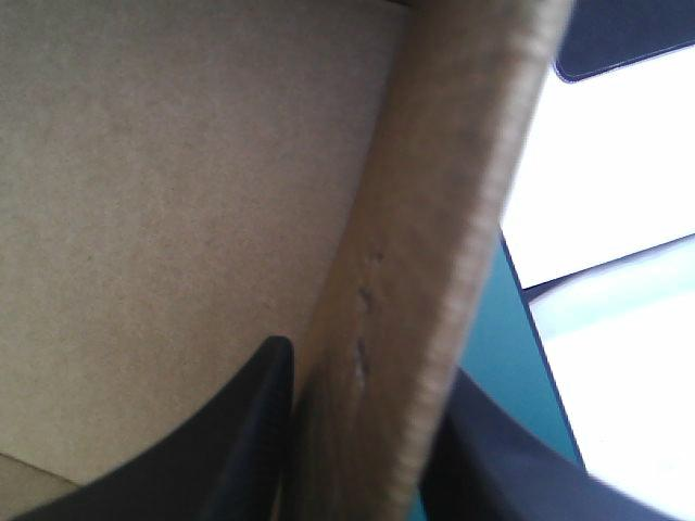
Q1. The spot at (x=555, y=315) — depth (centimeters)?
A1. The spot at (x=555, y=315) sits 24.7cm from the camera.

Q2. How far away does the spot at (x=689, y=24) sit from the point where this was shot (centimeters)?
A2. In camera coordinates, the spot at (x=689, y=24) has a depth of 25.7cm.

Q3. Out of the spot at (x=475, y=445) and the spot at (x=665, y=190), which one is the farther away?
A3. As for the spot at (x=475, y=445) and the spot at (x=665, y=190), the farther away is the spot at (x=665, y=190).

Q4. Camera-to-spot at (x=463, y=494) range (centimeters)?
A4. The distance from the camera to the spot at (x=463, y=494) comes out to 7.6cm.

Q5. depth of the spot at (x=617, y=117)
Use centimeters.
A5. The spot at (x=617, y=117) is at a depth of 25.6cm.

Q6. How far back from the lens is the spot at (x=485, y=405) (centimeters)?
A6. The camera sees the spot at (x=485, y=405) at a depth of 9.0cm.

